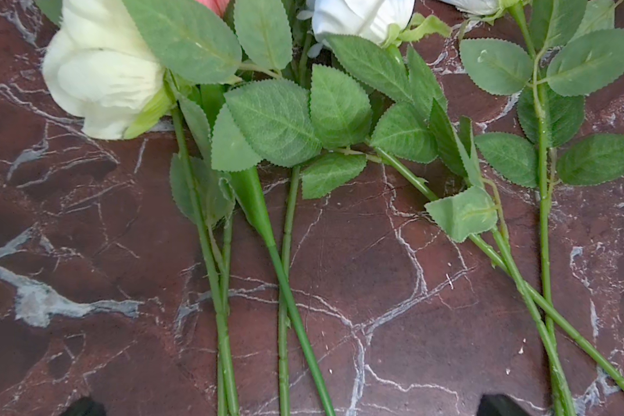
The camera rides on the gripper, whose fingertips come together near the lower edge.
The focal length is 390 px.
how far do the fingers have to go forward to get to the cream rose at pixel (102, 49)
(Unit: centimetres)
About 13.5 centimetres.
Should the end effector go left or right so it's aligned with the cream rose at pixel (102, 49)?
Pretty sure it's left.
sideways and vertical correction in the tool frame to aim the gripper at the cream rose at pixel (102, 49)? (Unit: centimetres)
It's 9.1 centimetres to the left and 6.0 centimetres up.
